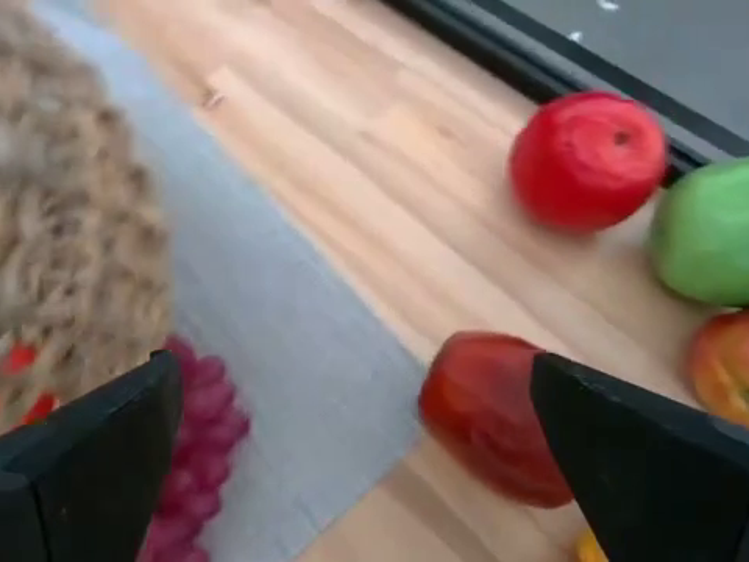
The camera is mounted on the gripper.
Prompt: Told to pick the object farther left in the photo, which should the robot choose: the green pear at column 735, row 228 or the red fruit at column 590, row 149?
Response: the red fruit

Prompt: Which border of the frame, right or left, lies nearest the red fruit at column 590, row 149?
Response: right

